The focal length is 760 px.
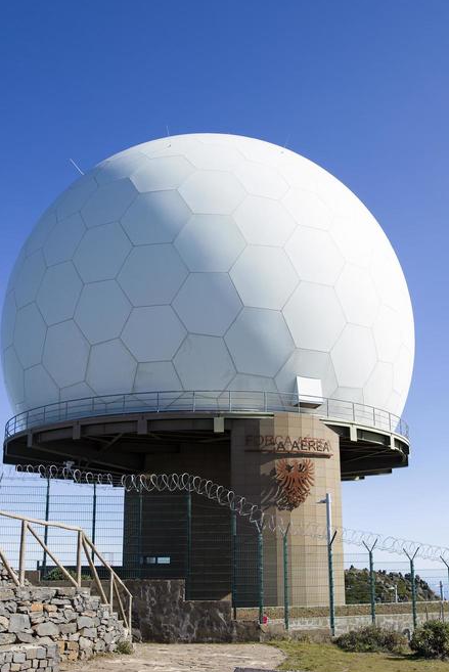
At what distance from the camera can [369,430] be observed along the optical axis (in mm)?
23275

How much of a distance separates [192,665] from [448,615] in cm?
1018

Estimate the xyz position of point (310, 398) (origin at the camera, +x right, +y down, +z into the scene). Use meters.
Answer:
(2.49, 1.81, 21.91)

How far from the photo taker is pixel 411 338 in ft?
88.4

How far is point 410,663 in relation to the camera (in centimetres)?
1299

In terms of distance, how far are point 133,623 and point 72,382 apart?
28.7 ft

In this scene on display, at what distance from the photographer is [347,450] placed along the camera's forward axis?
988 inches

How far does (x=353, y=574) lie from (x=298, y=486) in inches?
309

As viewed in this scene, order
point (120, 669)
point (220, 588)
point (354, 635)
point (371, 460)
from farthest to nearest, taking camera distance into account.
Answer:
point (371, 460), point (220, 588), point (354, 635), point (120, 669)

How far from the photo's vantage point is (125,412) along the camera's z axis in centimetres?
2175

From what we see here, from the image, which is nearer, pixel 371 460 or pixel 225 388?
pixel 225 388

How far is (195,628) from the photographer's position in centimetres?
1617

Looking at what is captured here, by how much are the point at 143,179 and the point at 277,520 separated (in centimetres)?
1136

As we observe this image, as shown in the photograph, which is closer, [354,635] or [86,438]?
[354,635]

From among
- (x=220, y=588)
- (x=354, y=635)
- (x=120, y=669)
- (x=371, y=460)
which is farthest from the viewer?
(x=371, y=460)

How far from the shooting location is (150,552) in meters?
19.9

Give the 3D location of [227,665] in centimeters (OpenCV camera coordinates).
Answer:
(5, 548, 1235)

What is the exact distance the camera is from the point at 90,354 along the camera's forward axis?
74.5 feet

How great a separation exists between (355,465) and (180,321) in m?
10.3

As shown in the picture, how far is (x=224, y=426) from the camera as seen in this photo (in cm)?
2109

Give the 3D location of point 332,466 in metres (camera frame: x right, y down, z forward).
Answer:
(3.07, 3.72, 21.35)

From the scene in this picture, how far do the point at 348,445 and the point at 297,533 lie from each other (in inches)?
191
